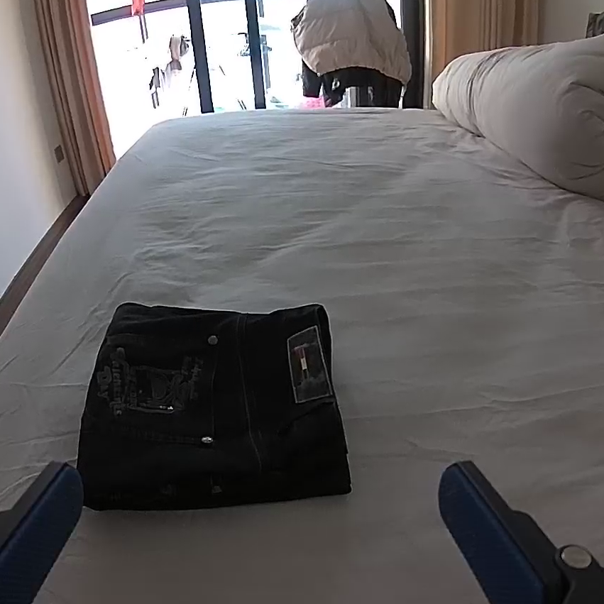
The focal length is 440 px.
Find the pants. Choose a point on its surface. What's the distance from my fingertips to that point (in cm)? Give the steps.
Where the fingertips would meet: at (259, 447), depth ≈ 12.9 cm
Pants: at (216, 405), depth ≈ 43.8 cm
Ahead = object depth - fingertip depth = 43.8 - 12.9 = 30.9 cm
Right of the fingertips ≈ -4.1 cm
Down from the fingertips ≈ 4.4 cm
Straight-line distance = √(ahead² + right² + down²) = √(30.9² + (-4.1)² + 4.4²) = 31.5 cm
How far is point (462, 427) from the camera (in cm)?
42.1
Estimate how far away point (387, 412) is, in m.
0.451
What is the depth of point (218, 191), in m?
0.962
